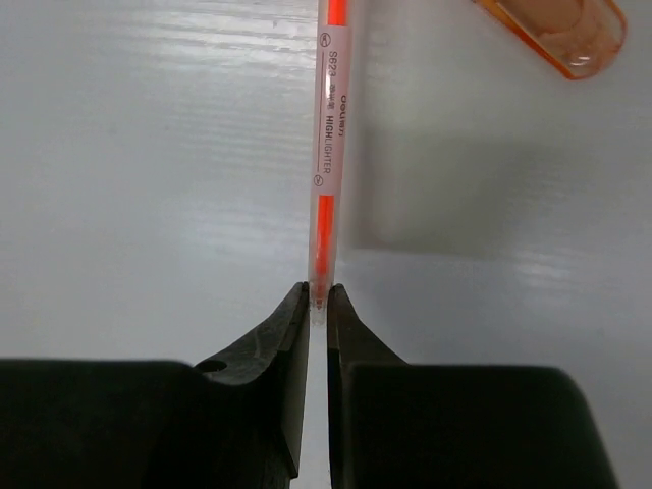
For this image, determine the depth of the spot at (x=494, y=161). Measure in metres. Looks like 0.144 m.
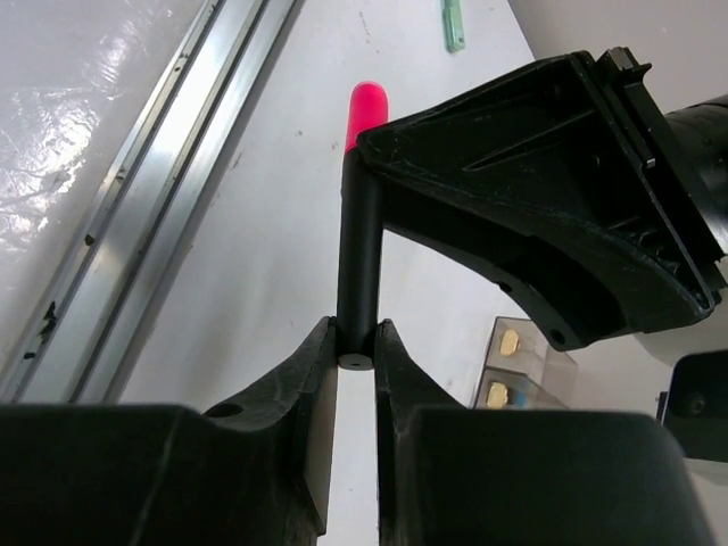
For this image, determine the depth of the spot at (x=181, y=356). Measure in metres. Looks like 0.311 m.
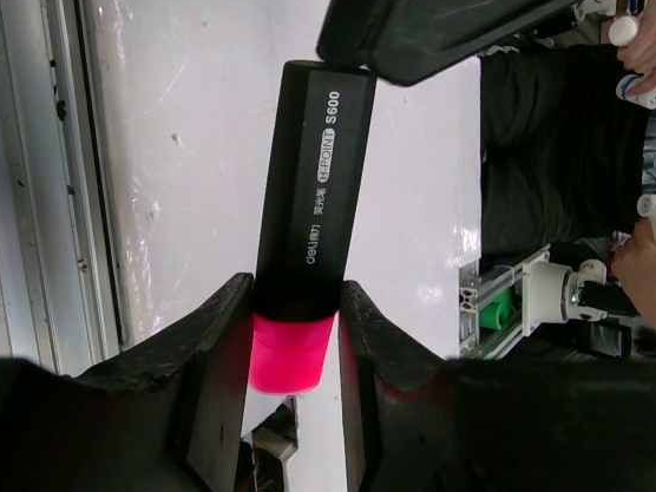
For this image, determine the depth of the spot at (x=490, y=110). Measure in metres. Looks like 0.732 m.
